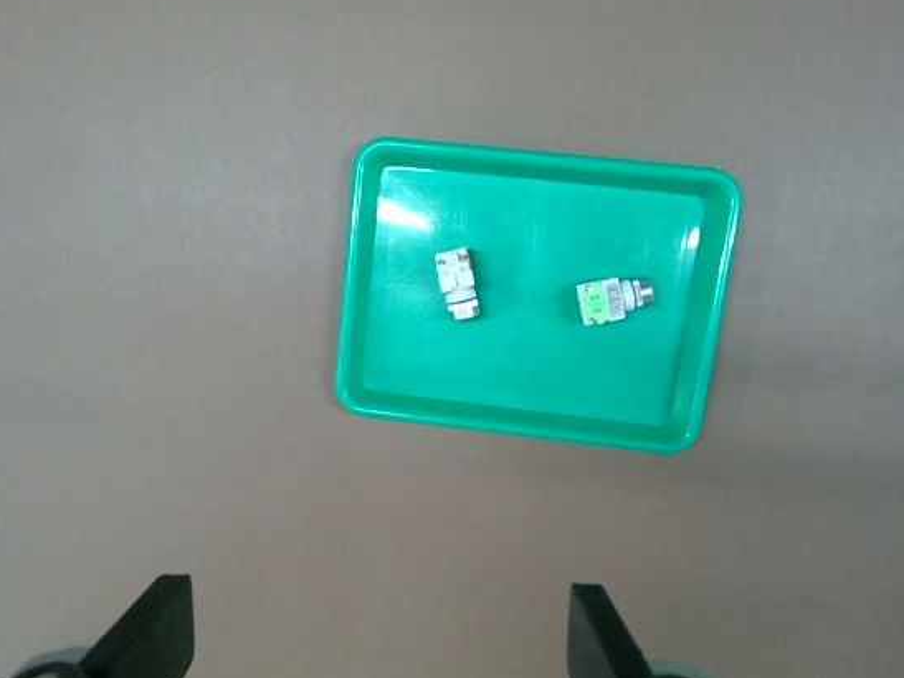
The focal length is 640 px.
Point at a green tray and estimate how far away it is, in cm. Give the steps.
Pixel: (516, 419)
Edge pixels: (343, 278), (722, 314)
Span in pixels = sqrt((722 - 343)**2 + (314 - 278)**2) = 381 px
Real span ~ 33.8 cm
Depth = focal length * real span / span in pixels = 640 * 33.8 / 381 = 56.8 cm
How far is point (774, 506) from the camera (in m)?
0.611
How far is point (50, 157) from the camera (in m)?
0.614
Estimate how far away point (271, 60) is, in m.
0.581
